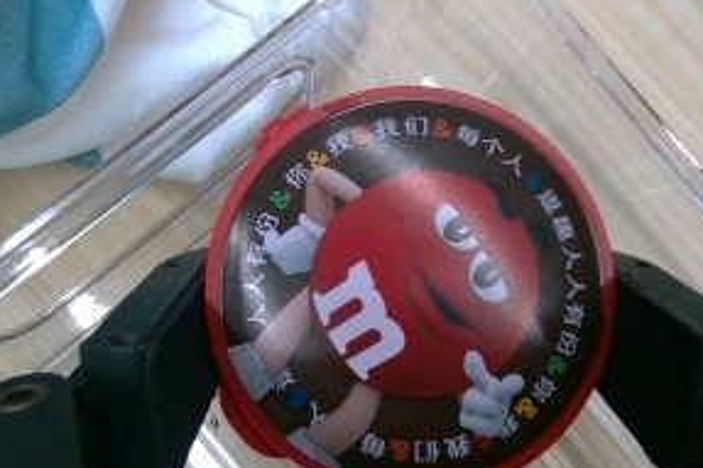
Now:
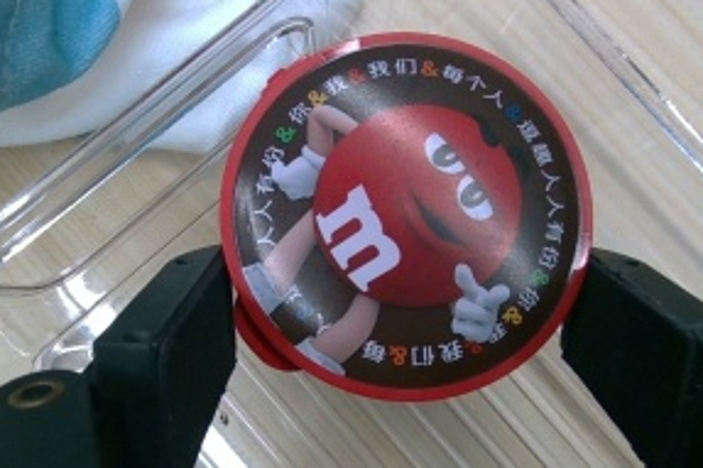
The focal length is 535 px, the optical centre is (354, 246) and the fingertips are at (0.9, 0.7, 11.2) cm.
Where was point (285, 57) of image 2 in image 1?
[286, 92]
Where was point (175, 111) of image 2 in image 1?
[171, 152]
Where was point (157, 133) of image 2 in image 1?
[154, 172]
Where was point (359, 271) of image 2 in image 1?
[358, 356]
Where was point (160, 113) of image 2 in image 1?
[156, 154]
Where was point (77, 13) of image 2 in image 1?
[57, 37]
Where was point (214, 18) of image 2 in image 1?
[208, 41]
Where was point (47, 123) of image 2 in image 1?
[27, 147]
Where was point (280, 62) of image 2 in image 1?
[281, 98]
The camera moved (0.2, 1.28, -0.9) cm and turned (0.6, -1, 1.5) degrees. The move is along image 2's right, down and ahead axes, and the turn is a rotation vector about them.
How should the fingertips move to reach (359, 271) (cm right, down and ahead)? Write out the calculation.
Match in image 1: (358, 356)
Lens distortion: small
With the camera's turn undone = (358, 356) rotated by (-0.6, 1, -1.5) degrees = (370, 362)
Disparity in y = 362 - 271 = 91 px
Pixels from centre = 362 - 246 = 116 px
Depth = (focal length * move down - pixels from centre * move ahead) / disparity = (535 * 1.28 - 116 * (-0.9)) / 91 = (684.8 - (-104.4)) / 91 = 789.2 / 91 = 8.7 cm
Right of the camera = (x - centre x) * depth / focal length = (359 - 354) * 8.7 / 535 = 0.1 cm
Down from the camera = (y - centre y) * depth / focal length = (271 - 246) * 8.7 / 535 = 0.4 cm
From the fingertips = (right, down, depth) - fingertips = (0.1, 0.4, 8.7) - (0.9, 0.7, 11.2) = (-0.8, -0.3, -2.5) cm
Between the fingers? maybe
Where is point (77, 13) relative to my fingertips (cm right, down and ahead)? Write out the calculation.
Match in image 1: (57, 37)
Lens distortion: small
With the camera's turn undone = (57, 37) rotated by (-0.6, 1, -1.5) degrees = (65, 53)
Disparity in y = 53 - 13 = 40 px
Pixels from centre = 53 - 246 = -193 px
Depth = (focal length * move down - pixels from centre * move ahead) / disparity = (535 * 1.28 - (-193) * (-0.9)) / 40 = (684.8 - 173.7) / 40 = 511.1 / 40 = 12.8 cm
Right of the camera = (x - centre x) * depth / focal length = (77 - 354) * 12.8 / 535 = -6.6 cm
Down from the camera = (y - centre y) * depth / focal length = (13 - 246) * 12.8 / 535 = -5.6 cm
From the fingertips = (right, down, depth) - fingertips = (-6.6, -5.6, 12.8) - (0.9, 0.7, 11.2) = (-7.5, -6.3, 1.6) cm
Between the fingers? no
